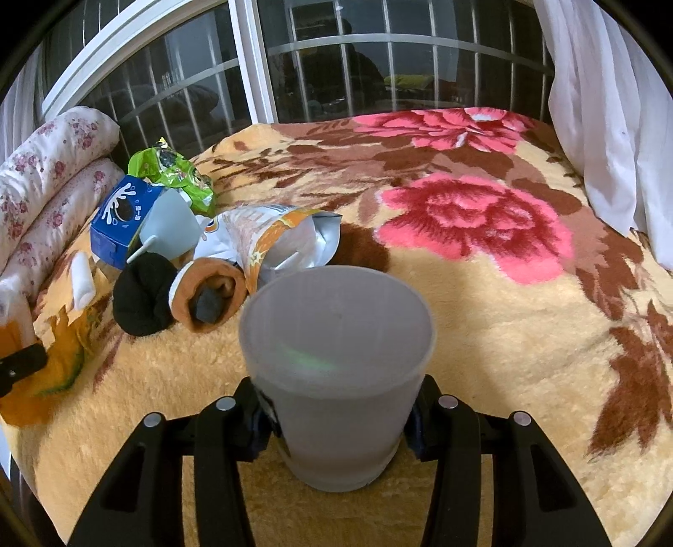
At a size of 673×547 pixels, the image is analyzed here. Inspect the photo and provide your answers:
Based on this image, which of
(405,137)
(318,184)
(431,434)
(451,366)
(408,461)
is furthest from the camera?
(405,137)

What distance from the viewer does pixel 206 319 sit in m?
0.152

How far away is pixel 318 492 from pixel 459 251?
179 millimetres

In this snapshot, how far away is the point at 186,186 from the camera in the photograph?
0.226m

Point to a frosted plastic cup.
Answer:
[337, 371]

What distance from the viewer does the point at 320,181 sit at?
27.8 cm

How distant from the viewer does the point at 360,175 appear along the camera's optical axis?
10.90 inches

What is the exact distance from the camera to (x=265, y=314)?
62mm

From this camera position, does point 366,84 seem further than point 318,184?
Yes

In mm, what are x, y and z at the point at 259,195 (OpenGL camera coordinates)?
(-91, 111, -273)

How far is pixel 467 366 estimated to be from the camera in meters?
0.116

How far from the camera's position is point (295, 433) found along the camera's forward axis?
2.34 inches

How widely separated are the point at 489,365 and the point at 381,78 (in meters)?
0.642

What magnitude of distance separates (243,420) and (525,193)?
0.333 m

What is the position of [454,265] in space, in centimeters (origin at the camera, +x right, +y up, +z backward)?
(8.2, 1.9, -17.1)

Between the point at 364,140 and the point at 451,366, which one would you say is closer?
the point at 451,366

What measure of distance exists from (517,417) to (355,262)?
14.5 cm

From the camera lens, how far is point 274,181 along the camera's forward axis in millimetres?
297

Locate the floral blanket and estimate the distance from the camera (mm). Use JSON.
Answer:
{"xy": [505, 336], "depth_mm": 126}
